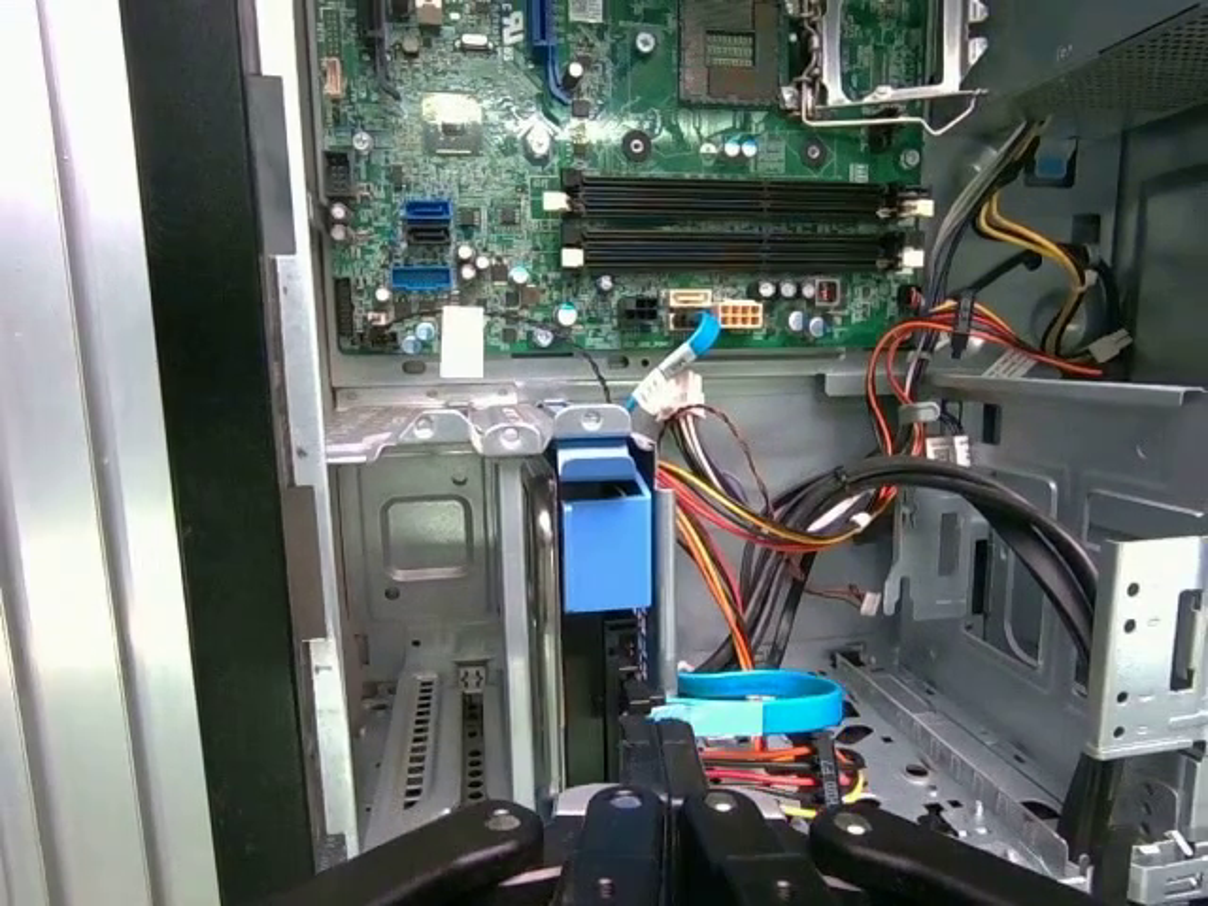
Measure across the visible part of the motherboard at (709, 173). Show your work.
Physical size ≈ 24.3 cm
Edge pixels: (322, 179), (920, 170)
Apparent size = √((920 − 322)² + (179 − 170)²) = 598 px
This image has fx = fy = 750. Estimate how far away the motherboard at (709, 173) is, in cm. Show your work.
Depth = focal length × physical size / apparent size = 750 × 24.3 / 598 = 30.5 cm
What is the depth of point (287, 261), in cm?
14.1
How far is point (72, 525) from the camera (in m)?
0.133
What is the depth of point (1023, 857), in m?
0.218
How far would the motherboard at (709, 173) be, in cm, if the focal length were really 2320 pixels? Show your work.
Depth = focal length × physical size / apparent size = 2320 × 24.3 / 598 = 94.3 cm
